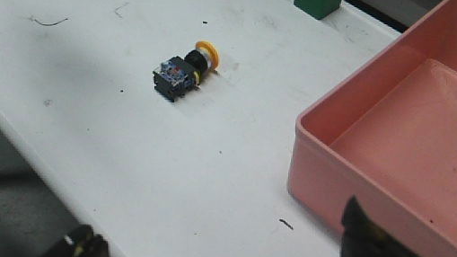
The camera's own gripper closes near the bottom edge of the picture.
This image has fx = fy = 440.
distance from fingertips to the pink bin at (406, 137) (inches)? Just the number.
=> 16.9
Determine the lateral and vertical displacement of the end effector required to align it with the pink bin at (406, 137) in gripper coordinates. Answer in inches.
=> right: 8.2, then down: 4.2
